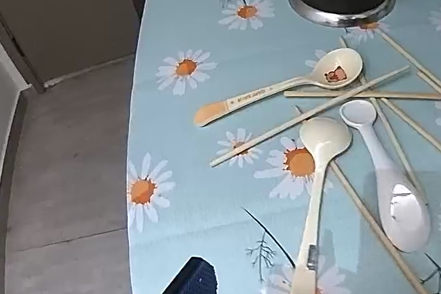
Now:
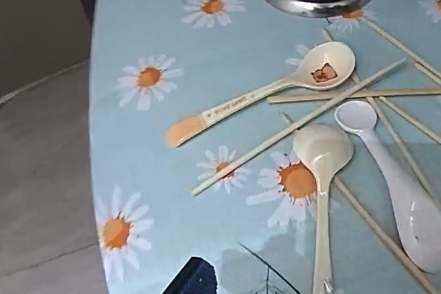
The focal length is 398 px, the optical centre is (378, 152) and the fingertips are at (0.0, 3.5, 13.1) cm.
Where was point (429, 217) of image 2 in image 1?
[410, 204]
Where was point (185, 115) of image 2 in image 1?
[212, 100]
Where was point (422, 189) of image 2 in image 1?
[407, 179]
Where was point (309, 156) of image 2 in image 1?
[313, 143]
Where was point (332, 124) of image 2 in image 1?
[336, 118]
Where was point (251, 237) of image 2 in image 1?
[254, 205]
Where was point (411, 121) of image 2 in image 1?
[407, 120]
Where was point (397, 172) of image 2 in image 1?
[387, 163]
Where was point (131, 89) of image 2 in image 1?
[170, 77]
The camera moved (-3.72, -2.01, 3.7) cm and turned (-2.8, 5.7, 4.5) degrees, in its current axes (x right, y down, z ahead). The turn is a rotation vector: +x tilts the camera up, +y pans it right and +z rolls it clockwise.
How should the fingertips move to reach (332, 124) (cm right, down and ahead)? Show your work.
In image 1: (336, 118)
Lens distortion: small
Without the rotation = (336, 118) rotated by (2.8, -5.7, -4.5) degrees = (292, 103)
Parallax in x = 292 - 332 = -40 px
Pixels from centre = 292 - 378 = -86 px
Depth = (focal length * move right - pixels from centre * move ahead) / parallax = (398 * (-3.72) - (-86) * 3.7) / (-40) = (-1480.56 - (-318.2)) / (-40) = -1162.36 / (-40) = 29.1 cm
Right of the camera = (x - centre x) * depth / focal length = (332 - 378) * 29.1 / 398 = -3.4 cm
Down from the camera = (y - centre y) * depth / focal length = (124 - 152) * 29.1 / 398 = -2.0 cm
From the fingertips = (right, down, depth) - fingertips = (-3.4, -2.0, 29.1) - (0.0, 3.5, 13.1) = (-3.4, -5.5, 16.0) cm
Would the fingertips close on that exact spot? no
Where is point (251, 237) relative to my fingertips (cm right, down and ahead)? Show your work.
In image 1: (254, 205)
Lens distortion: small
Without the rotation = (254, 205) rotated by (2.8, -5.7, -4.5) degrees = (214, 198)
Parallax in y = 198 - 237 = -39 px
Pixels from centre = 198 - 152 = 46 px
Depth = (focal length * move down - pixels from centre * move ahead) / parallax = (398 * (-2.01) - 46 * 3.7) / (-39) = (-799.98 - 170.2) / (-39) = -970.18 / (-39) = 24.9 cm
Right of the camera ~ -8.3 cm
Down from the camera ~ 5.6 cm
From the fingertips = (right, down, depth) - fingertips = (-8.3, 5.6, 24.9) - (0.0, 3.5, 13.1) = (-8.3, 2.1, 11.8) cm
Would the fingertips close on that exact spot? no
